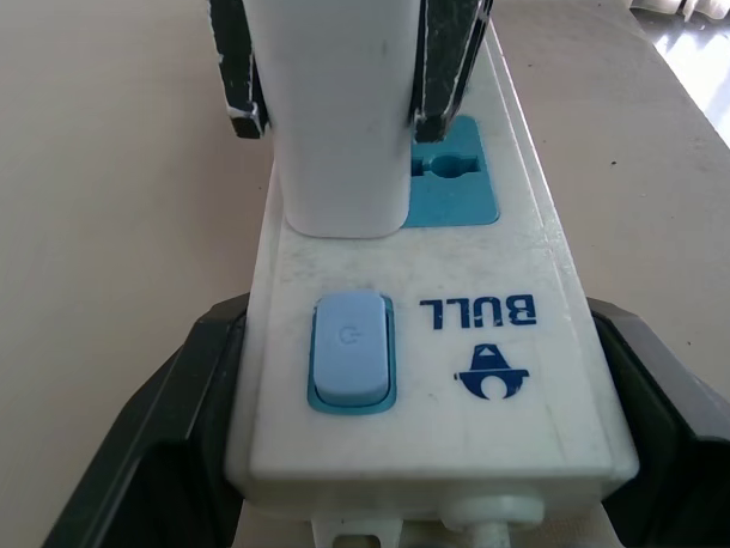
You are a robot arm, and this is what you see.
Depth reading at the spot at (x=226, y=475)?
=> 2.6 inches
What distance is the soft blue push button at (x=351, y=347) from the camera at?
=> 2.9 inches
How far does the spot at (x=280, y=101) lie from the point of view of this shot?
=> 2.7 inches
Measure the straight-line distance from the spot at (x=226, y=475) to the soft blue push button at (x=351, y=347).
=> 1.0 inches
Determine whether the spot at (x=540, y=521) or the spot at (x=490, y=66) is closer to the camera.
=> the spot at (x=540, y=521)
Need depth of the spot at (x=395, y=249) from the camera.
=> 3.4 inches
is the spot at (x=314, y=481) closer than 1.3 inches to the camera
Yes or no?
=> no
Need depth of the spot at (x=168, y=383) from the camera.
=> 2.6 inches
